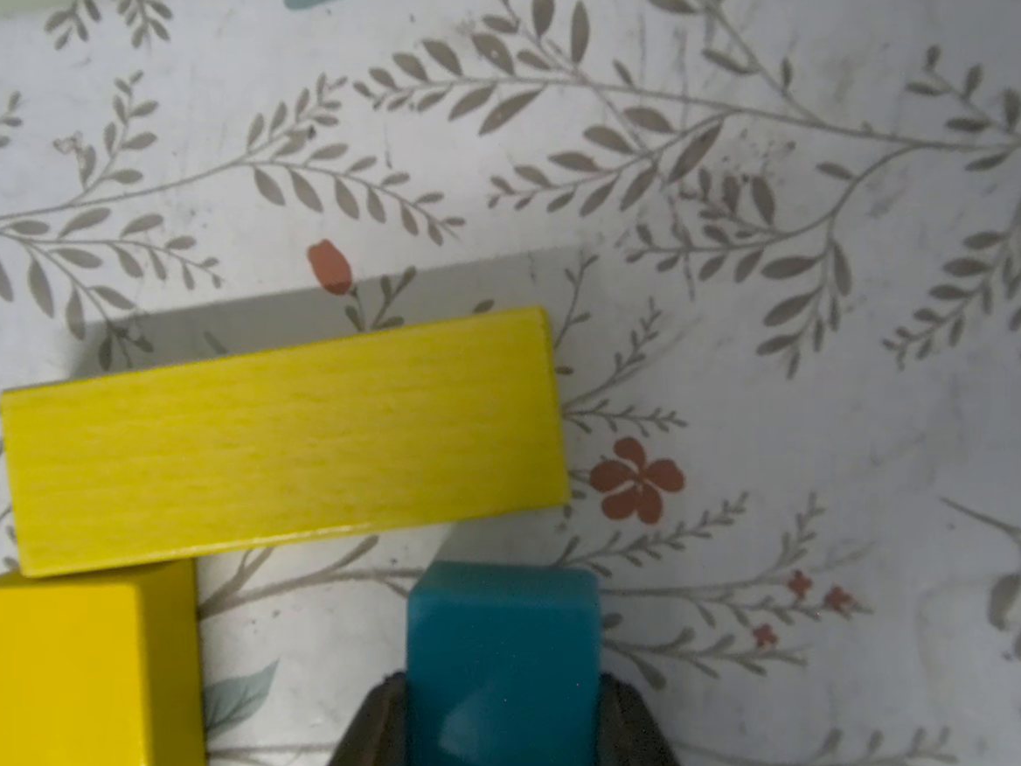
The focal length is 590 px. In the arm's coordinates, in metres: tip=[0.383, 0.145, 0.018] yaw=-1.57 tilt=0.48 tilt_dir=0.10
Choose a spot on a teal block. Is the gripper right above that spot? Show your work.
Teal block: at (503, 626)
Going straight down, the gripper lands at: (513, 717)
Gap right in the picture: about -0.001 m
Gap up in the picture: about 0.019 m
Picture right, in the arm's axes = (cos(yaw), sin(yaw)) = (cos(-1.57), sin(-1.57)) = (0.001, -1.000)
Picture up, in the arm's axes = (-sin(yaw), cos(yaw)) = (1.000, 0.001)
Move = gap right * picture right + gap up * picture up = -0.001 * (0.001, -1.000) + 0.019 * (1.000, 0.001) = (0.019, 0.001) m
New position = tip + move = (0.383, 0.145) + (0.019, 0.001) = (0.402, 0.146) m
Length of the move = sqrt(0.019^2 + 0.001^2) = 0.019 m
Lined up (within 0.02 m)? 0.019 < 0.02, so yes
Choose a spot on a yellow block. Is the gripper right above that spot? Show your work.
Yellow block: at (386, 429)
Going straight down, the gripper lands at: (513, 717)
Gap right in the picture: about -0.019 m
Gap up in the picture: about 0.044 m
Picture right, in the arm's axes = (cos(yaw), sin(yaw)) = (cos(-1.57), sin(-1.57)) = (0.001, -1.000)
Picture up, in the arm's axes = (-sin(yaw), cos(yaw)) = (1.000, 0.001)
Move = gap right * picture right + gap up * picture up = -0.019 * (0.001, -1.000) + 0.044 * (1.000, 0.001) = (0.044, 0.019) m
New position = tip + move = (0.383, 0.145) + (0.044, 0.019) = (0.427, 0.164) m
Length of the move = sqrt(0.044^2 + 0.019^2) = 0.048 m
Lined up (within 0.02 m)? 0.048 >= 0.02, so no
